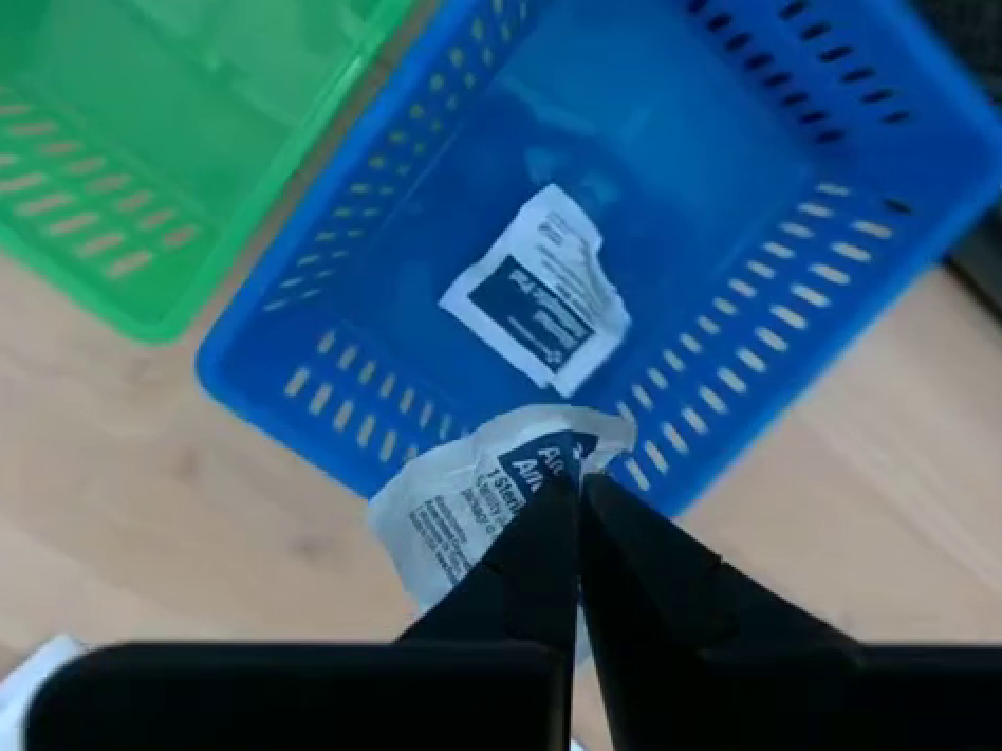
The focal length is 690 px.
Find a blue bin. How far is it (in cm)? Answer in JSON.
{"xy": [778, 147], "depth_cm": 19.1}
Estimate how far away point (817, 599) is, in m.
0.248
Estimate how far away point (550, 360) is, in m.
0.206
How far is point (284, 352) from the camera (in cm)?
17.1
